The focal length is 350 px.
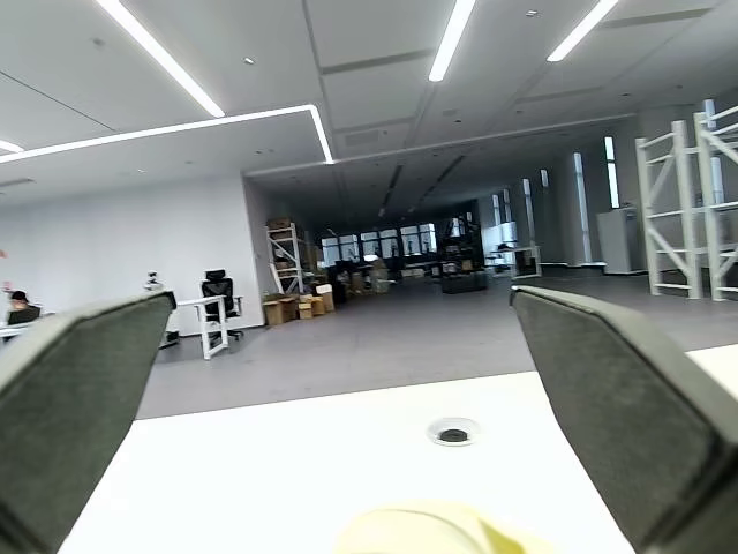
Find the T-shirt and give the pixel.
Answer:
(421, 532)

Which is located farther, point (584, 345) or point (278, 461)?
point (278, 461)

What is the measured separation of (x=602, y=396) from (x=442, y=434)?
35.9cm

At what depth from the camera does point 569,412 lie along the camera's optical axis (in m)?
0.076

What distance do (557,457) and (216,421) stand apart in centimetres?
43.8

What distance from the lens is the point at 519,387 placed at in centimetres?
50.9

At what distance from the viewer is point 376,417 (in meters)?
0.462

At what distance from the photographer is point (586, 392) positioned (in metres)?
0.069

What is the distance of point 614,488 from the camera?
0.212ft

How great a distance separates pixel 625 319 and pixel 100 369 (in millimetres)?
98

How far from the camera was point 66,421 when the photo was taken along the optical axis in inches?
2.39

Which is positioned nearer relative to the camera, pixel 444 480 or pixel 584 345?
pixel 584 345

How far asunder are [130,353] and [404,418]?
410mm

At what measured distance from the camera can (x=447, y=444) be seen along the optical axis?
0.370 m

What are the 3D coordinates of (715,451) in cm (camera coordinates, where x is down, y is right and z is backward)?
(2.1, 4.6, -4.5)

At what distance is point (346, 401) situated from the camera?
54.2cm

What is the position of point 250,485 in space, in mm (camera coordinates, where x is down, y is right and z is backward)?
(185, -112, -334)

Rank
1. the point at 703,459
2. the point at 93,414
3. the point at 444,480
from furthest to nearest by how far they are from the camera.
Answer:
1. the point at 444,480
2. the point at 93,414
3. the point at 703,459
